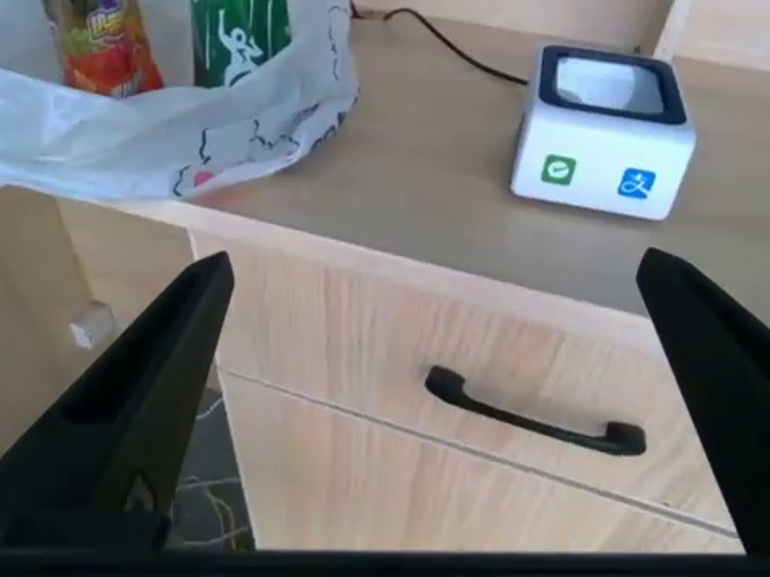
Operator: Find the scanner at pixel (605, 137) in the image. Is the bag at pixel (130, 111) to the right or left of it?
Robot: Left
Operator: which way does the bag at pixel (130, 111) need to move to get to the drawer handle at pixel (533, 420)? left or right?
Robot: Right
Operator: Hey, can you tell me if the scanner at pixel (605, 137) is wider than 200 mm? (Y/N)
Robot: N
